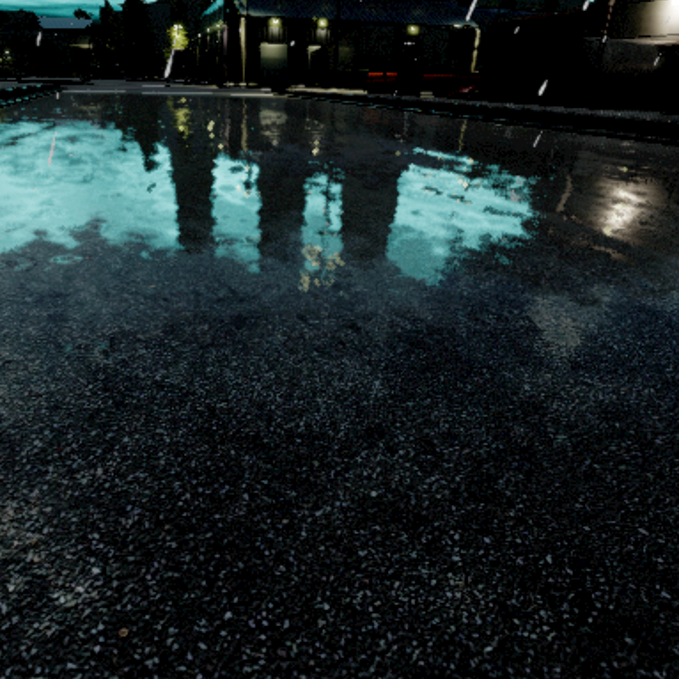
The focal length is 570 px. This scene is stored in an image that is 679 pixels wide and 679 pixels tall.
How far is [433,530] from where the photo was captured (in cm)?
103

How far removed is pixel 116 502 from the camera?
1.03 meters

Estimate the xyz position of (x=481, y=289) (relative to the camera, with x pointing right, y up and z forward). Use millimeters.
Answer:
(560, 188, 2365)

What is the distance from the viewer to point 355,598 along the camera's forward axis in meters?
0.87

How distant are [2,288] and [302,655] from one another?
1.92 metres

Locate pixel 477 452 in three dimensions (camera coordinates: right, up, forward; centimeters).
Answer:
(31, -26, 128)

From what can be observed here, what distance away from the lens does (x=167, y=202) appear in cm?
372

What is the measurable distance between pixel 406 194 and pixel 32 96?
18225mm

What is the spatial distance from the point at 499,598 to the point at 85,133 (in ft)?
28.2

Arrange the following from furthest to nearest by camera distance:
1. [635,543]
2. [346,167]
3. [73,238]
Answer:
[346,167], [73,238], [635,543]

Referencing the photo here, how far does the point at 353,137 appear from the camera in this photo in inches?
345

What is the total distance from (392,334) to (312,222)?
1654 millimetres

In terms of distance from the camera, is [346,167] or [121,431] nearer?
[121,431]

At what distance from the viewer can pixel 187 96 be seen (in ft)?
81.3

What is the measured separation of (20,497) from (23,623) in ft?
1.03

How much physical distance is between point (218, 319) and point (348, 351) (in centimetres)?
48

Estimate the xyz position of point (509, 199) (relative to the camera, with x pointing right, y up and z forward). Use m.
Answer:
(1.21, 0.99, 4.35)

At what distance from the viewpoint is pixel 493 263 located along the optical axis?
2741 millimetres

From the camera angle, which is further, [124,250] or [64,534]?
[124,250]

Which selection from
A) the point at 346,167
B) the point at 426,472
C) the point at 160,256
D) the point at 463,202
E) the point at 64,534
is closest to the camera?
the point at 64,534

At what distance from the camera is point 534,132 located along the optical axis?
11.0 metres

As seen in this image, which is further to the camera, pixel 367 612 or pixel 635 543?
pixel 635 543

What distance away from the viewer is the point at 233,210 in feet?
11.8
